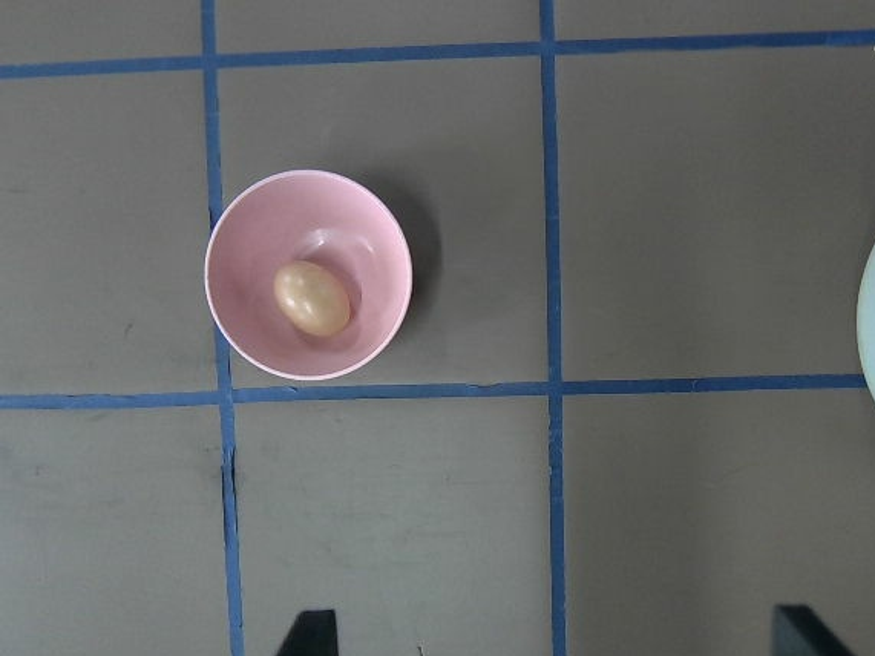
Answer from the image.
[request] Does a 8 centimetres opening suffice to grasp the pink bowl across its width?
A) No B) Yes
[reply] A
[request] Camera-to-pink bowl range?
A) 23.0 centimetres B) 49.3 centimetres C) 105.5 centimetres D) 10.7 centimetres
[reply] B
